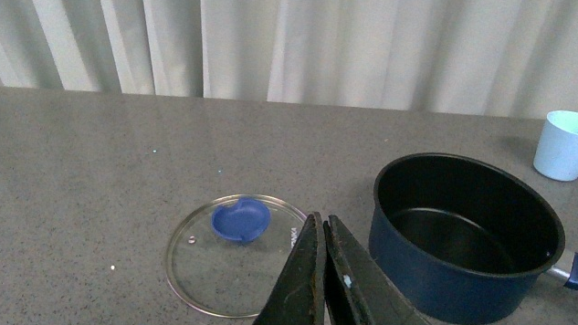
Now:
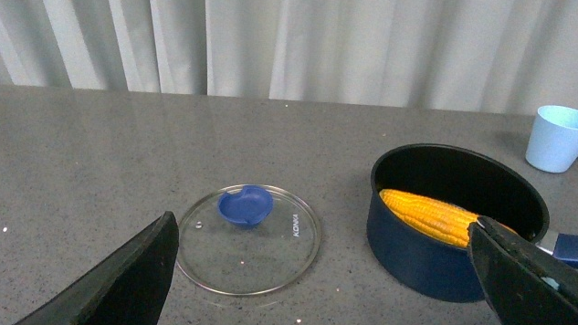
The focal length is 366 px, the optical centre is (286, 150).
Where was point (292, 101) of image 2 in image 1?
[291, 104]
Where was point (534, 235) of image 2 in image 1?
[549, 254]
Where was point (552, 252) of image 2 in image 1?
[569, 274]
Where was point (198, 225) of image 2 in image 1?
[191, 239]
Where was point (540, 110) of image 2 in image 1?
[549, 115]
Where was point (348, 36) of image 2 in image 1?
[349, 37]
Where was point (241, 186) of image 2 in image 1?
[237, 197]
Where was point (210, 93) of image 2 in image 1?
[206, 95]
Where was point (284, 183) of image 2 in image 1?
[282, 193]
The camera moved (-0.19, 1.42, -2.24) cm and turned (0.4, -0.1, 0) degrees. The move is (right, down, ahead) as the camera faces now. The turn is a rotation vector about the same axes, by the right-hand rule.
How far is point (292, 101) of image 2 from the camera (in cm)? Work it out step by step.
Match in image 1: (291, 104)
Lens distortion: small
Corrected for the turn = (291, 104) rotated by (-0.4, 0.1, 0) degrees = (292, 107)
Disparity in y = 107 - 101 = 6 px, too small to triangulate
Depth: about 74.4 cm
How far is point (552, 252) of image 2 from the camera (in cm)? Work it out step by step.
Match in image 1: (569, 274)
Lens distortion: small
Corrected for the turn = (569, 274) rotated by (-0.4, 0.1, 0) degrees = (571, 277)
Disparity in y = 277 - 252 = 25 px
Pixels from centre = 277 - 150 = 127 px
Depth = (focal length * move down - pixels from centre * move ahead) / disparity = (366 * 1.42 - 127 * (-2.24)) / 25 = (519.72 - (-284.48)) / 25 = 804.2 / 25 = 32.2 cm
